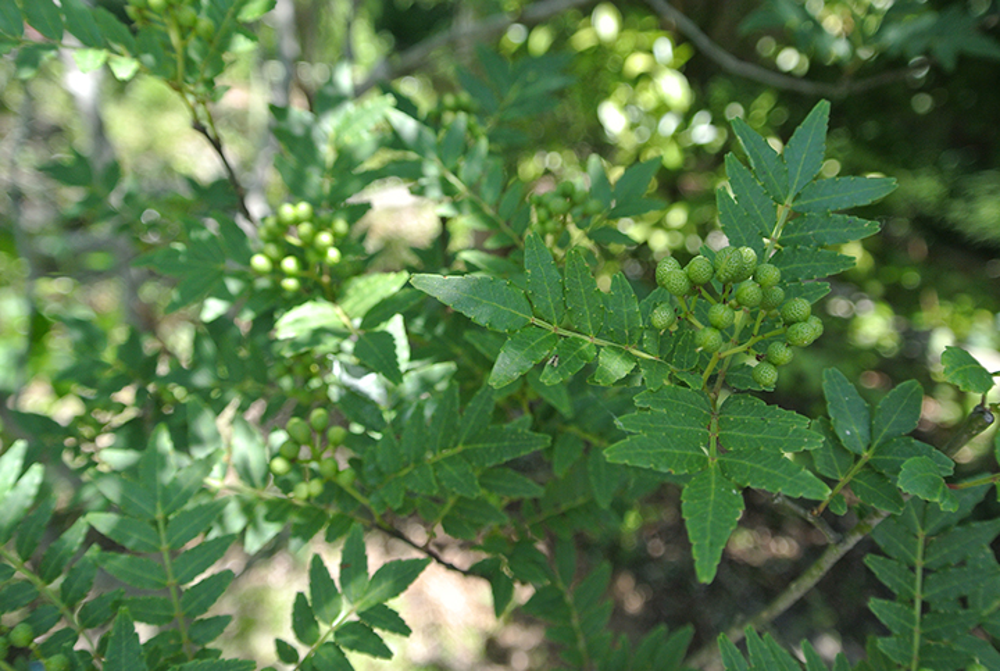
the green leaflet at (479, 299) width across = 7 mm
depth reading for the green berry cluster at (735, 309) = 120 mm
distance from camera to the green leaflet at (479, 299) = 113 mm
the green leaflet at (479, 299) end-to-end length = 20 mm
